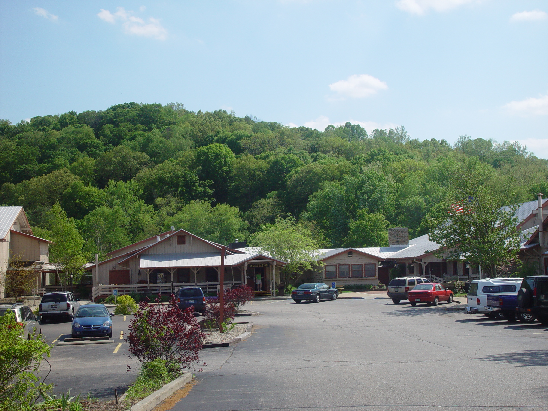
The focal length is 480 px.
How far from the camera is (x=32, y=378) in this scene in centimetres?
613

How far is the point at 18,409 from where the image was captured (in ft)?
19.7

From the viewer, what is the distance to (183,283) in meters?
41.6

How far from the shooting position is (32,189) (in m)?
71.7

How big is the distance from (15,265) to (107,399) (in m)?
37.3

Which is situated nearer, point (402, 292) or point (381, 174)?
point (402, 292)

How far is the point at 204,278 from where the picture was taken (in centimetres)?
4475

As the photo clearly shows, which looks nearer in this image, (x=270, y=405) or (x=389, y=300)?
(x=270, y=405)

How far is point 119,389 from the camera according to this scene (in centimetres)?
923

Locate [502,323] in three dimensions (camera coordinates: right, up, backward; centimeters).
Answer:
(933, -482, -1947)

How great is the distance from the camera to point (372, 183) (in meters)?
72.6

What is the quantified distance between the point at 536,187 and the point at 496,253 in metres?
45.4

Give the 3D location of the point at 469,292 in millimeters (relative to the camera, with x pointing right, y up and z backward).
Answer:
(9254, -4138, -22578)

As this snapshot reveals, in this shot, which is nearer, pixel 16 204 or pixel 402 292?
pixel 402 292

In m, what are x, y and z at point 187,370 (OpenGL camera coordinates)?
(-1.91, -3.65, -10.52)

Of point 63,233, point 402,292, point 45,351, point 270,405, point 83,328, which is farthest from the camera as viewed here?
point 63,233

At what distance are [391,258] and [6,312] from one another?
42.4m

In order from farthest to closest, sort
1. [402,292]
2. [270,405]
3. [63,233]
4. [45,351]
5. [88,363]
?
[63,233] > [402,292] > [88,363] > [270,405] > [45,351]

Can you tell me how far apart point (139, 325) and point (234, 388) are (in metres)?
2.29

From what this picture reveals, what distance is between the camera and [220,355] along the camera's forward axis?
13.5 meters

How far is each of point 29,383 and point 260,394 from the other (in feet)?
12.3

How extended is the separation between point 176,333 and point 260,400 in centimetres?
257

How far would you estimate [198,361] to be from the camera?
1084cm
